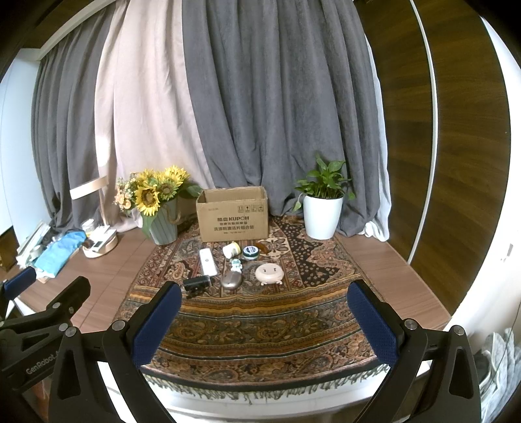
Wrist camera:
Query: In this image, is the cream round gadget at pixel (269, 273) narrower than 0.04 meters? True or false?
Result: False
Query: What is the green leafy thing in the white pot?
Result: It is a potted plant.
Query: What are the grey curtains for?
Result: Covering a window
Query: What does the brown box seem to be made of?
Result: It seems to be made of cardboard.
Query: Need the farther of the cream round gadget at pixel (269, 273) and the item at pixel (250, 252) from the camera. Reply in plain English.
Result: The item at pixel (250, 252), by depth.
